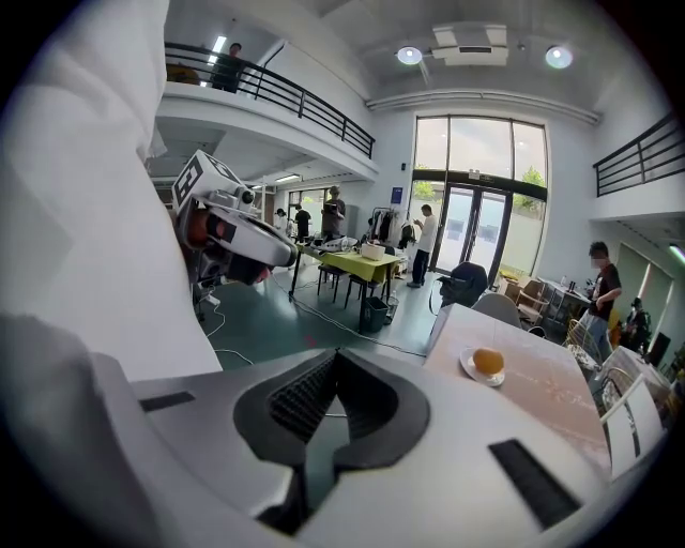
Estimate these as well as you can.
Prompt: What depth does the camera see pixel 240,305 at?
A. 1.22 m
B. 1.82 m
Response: B

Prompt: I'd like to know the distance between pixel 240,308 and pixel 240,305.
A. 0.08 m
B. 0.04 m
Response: A

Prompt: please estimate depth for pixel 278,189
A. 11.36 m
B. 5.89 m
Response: B

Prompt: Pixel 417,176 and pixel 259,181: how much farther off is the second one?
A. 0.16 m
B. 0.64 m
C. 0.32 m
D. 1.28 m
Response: D

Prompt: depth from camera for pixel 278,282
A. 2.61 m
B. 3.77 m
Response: A

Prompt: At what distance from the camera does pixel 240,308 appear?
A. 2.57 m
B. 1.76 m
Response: B

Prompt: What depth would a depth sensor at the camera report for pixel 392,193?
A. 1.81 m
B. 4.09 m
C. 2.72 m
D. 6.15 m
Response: B

